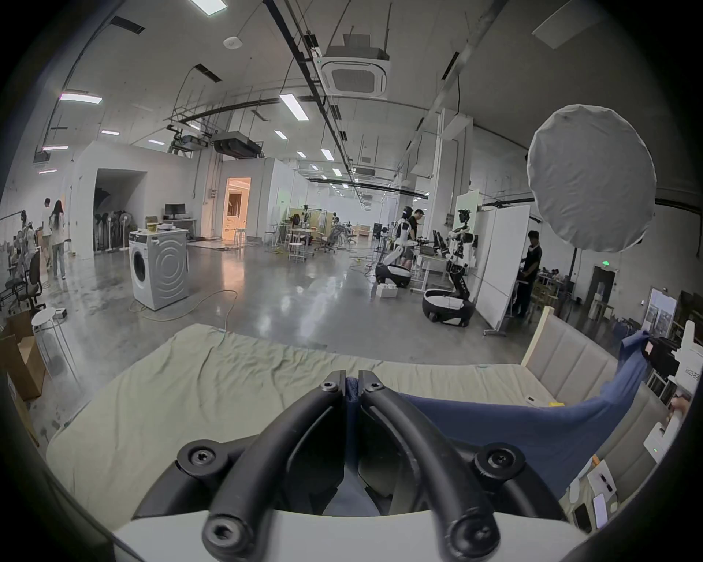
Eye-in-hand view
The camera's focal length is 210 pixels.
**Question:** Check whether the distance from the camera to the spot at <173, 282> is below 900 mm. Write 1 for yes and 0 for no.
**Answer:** 0

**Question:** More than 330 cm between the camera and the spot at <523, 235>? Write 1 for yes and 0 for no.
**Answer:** 0

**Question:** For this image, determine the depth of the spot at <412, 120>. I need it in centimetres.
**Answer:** 500.6 cm.

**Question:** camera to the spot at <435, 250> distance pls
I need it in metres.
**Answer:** 2.827 m.

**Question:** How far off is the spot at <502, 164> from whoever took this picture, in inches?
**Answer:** 210.0 in.

